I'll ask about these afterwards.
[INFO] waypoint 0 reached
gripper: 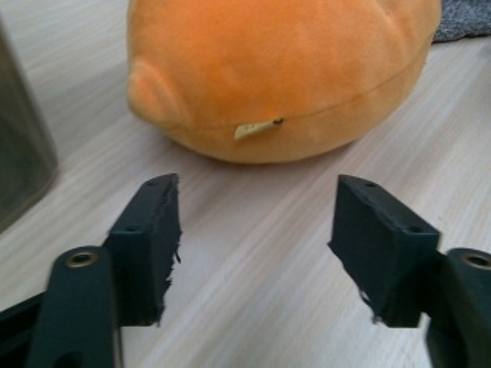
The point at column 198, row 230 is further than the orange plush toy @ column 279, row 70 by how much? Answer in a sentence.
Relative to the camera, the point at column 198, row 230 is deeper than the orange plush toy @ column 279, row 70 by 3.4 centimeters.
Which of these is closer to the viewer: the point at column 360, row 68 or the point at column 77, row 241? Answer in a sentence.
Between the point at column 360, row 68 and the point at column 77, row 241, the one closer to the camera is the point at column 360, row 68.
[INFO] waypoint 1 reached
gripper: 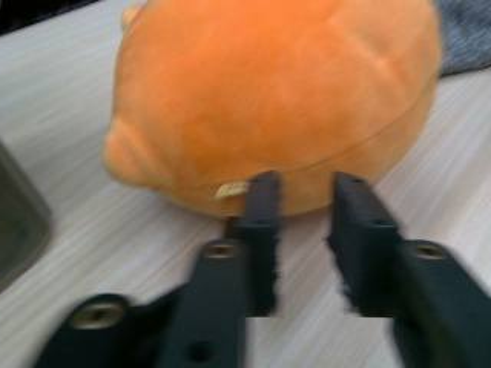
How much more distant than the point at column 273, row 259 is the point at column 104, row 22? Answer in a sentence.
With the point at column 273, row 259 set to zero depth, the point at column 104, row 22 sits at 27.5 centimeters.
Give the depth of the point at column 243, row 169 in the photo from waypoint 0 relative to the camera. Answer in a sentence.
The point at column 243, row 169 in the photo from waypoint 0 sits 18.5 centimeters from the camera.
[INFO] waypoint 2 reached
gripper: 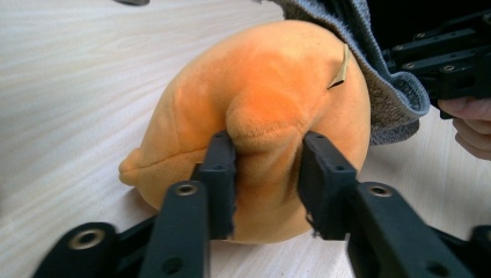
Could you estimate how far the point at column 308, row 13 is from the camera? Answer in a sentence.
The camera's distance to the point at column 308, row 13 comes out to 13.8 centimeters.
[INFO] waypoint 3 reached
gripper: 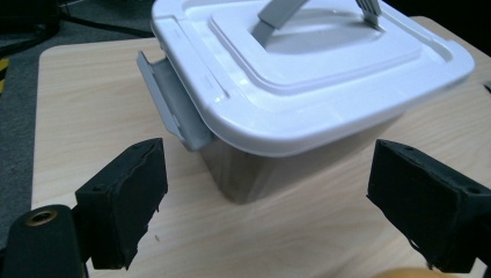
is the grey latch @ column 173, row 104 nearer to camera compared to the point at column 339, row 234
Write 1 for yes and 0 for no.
1
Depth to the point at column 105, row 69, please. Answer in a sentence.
The point at column 105, row 69 sits 32.5 centimeters from the camera.
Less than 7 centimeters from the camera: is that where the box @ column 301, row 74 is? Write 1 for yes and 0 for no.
0
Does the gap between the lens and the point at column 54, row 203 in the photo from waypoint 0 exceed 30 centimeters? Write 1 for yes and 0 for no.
0
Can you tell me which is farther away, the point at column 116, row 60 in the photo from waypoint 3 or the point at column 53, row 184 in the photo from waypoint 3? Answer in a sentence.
Comparing how far the point at column 116, row 60 in the photo from waypoint 3 and the point at column 53, row 184 in the photo from waypoint 3 are from the camera, the farther is the point at column 116, row 60 in the photo from waypoint 3.
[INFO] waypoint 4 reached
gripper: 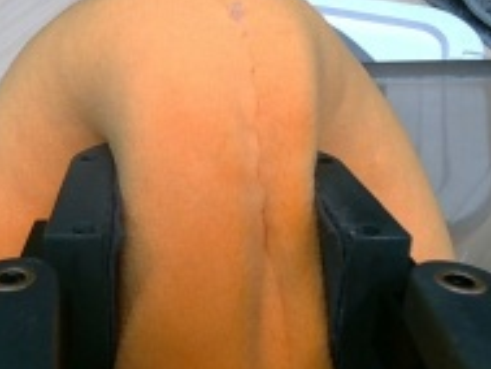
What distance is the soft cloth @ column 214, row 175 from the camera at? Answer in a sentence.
Seen from the camera, the soft cloth @ column 214, row 175 lies at a depth of 8.3 centimeters.
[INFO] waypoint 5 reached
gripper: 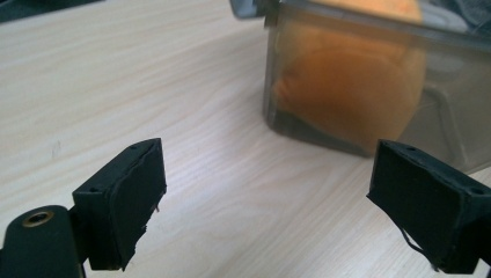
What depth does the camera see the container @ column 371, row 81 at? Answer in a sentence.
The range from the camera to the container @ column 371, row 81 is 17.1 centimeters.
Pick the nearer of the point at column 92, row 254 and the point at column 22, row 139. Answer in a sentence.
From the camera's viewpoint, the closer of the point at column 92, row 254 and the point at column 22, row 139 is the point at column 92, row 254.
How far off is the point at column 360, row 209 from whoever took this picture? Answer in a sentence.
From the lens, the point at column 360, row 209 is about 20.2 centimeters away.
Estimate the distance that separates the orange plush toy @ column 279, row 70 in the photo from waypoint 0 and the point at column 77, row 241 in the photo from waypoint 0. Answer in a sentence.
The distance of the orange plush toy @ column 279, row 70 in the photo from waypoint 0 from the point at column 77, row 241 in the photo from waypoint 0 is about 11.9 centimeters.
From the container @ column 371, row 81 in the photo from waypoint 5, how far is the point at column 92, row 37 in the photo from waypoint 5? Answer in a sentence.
A string stretched from the container @ column 371, row 81 in the photo from waypoint 5 to the point at column 92, row 37 in the photo from waypoint 5 would measure 31.1 centimeters.
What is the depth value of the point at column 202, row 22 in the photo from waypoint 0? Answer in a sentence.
Looking through the camera, the point at column 202, row 22 in the photo from waypoint 0 is about 12.5 centimeters away.
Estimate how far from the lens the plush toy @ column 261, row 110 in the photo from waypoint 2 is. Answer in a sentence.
The range from the camera to the plush toy @ column 261, row 110 in the photo from waypoint 2 is 8.8 centimeters.
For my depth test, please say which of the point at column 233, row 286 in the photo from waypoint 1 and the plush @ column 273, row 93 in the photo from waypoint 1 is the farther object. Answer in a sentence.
Of the point at column 233, row 286 in the photo from waypoint 1 and the plush @ column 273, row 93 in the photo from waypoint 1, the more distant from the viewpoint is the plush @ column 273, row 93 in the photo from waypoint 1.
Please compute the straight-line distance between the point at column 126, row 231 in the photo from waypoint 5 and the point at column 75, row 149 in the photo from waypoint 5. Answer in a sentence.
The point at column 75, row 149 in the photo from waypoint 5 lies at a distance from the point at column 126, row 231 in the photo from waypoint 5 of about 18.7 centimeters.
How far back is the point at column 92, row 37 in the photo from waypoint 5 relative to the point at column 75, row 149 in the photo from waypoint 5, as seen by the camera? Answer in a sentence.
Subtracting the depth of the point at column 75, row 149 in the photo from waypoint 5 from that of the point at column 92, row 37 in the photo from waypoint 5 gives 8.6 centimeters.
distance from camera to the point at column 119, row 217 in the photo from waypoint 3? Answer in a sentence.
The camera is separated from the point at column 119, row 217 in the photo from waypoint 3 by 6.5 centimeters.
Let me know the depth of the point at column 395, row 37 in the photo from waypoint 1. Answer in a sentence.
Looking through the camera, the point at column 395, row 37 in the photo from waypoint 1 is about 11.4 centimeters away.
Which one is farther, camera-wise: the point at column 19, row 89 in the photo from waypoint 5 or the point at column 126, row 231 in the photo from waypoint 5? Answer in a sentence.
Seen from the camera, of the point at column 19, row 89 in the photo from waypoint 5 and the point at column 126, row 231 in the photo from waypoint 5 the further one is the point at column 19, row 89 in the photo from waypoint 5.
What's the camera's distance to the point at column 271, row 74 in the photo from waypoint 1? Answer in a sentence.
The picture puts the point at column 271, row 74 in the photo from waypoint 1 at a depth of 11.1 centimeters.
